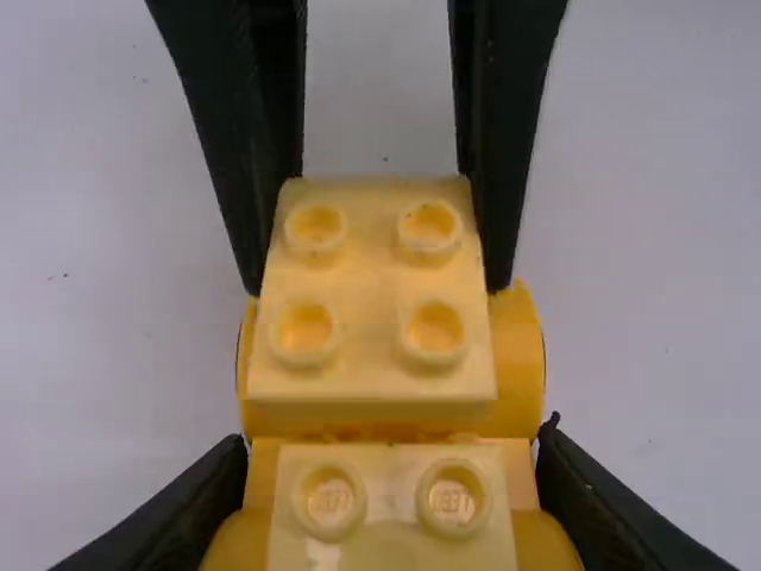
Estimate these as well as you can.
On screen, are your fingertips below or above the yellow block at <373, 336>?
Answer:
Below
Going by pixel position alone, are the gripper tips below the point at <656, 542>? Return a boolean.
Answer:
False
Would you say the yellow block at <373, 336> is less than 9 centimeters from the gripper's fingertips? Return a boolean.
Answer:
True
